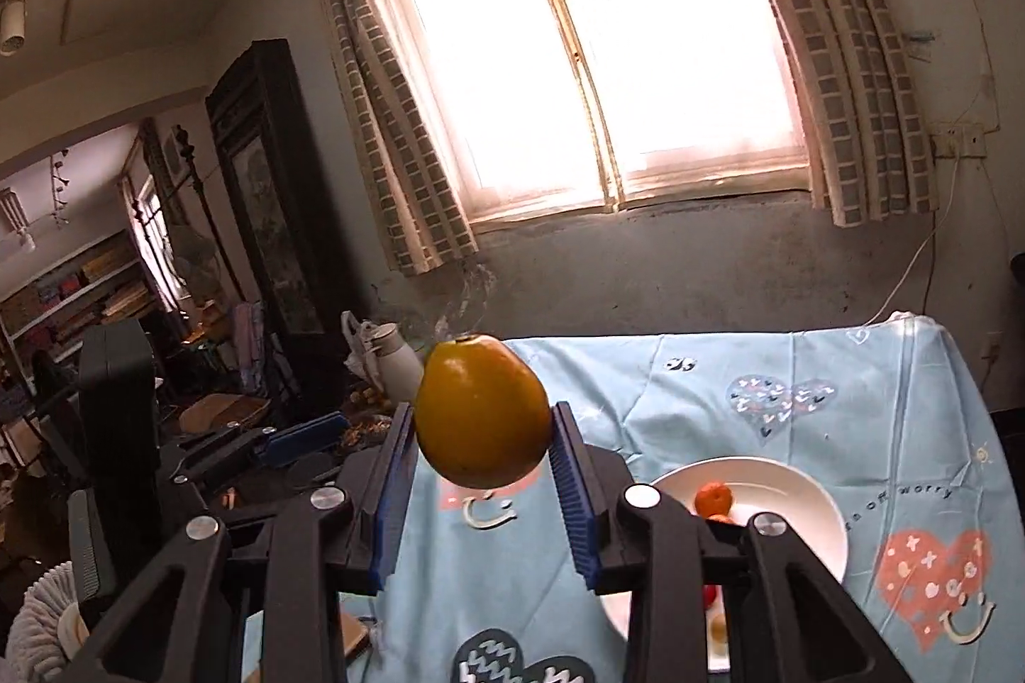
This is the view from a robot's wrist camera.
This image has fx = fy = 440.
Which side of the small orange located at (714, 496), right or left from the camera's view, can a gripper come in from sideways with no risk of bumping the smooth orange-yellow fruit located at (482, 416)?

Right.

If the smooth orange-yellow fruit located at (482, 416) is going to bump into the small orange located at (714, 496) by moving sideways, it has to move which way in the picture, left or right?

Right.

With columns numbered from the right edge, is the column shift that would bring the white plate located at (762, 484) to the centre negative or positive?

Positive.

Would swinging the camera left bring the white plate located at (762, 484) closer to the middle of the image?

No.

